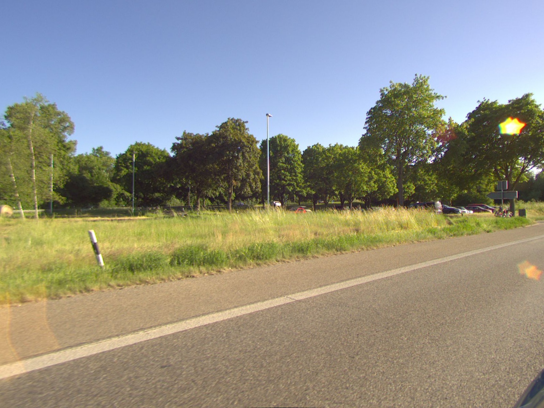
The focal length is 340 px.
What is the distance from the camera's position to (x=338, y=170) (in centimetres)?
5270

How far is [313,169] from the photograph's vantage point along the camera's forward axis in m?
59.9

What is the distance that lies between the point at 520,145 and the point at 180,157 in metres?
35.7

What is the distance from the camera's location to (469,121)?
105ft

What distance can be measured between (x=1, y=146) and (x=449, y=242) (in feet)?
98.6

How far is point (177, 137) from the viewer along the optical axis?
51.9 m

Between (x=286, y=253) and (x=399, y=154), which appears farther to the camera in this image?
(x=399, y=154)

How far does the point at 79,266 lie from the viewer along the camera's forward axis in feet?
26.1

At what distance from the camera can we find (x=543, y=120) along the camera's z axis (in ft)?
104

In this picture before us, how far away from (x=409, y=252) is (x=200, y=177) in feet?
145

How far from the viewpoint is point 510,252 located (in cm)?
994

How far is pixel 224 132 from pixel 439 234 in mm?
28680

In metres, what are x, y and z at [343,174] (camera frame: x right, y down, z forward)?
(10.97, -4.39, 51.50)

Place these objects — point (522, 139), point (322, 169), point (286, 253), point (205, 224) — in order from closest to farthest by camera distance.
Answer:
point (286, 253)
point (205, 224)
point (522, 139)
point (322, 169)

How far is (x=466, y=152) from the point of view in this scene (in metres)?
35.0

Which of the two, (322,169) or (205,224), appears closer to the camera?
(205,224)

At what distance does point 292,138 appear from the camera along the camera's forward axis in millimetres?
72848

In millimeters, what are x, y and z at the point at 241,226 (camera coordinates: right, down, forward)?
(-1485, 1045, 16610)

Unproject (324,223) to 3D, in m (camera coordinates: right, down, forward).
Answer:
(2.62, 0.95, 16.70)

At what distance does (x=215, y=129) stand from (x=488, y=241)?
34.1 metres

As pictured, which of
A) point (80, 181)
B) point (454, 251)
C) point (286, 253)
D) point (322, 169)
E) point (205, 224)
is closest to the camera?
point (286, 253)

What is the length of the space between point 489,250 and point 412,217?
25.3 ft

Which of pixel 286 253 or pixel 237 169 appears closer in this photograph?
pixel 286 253
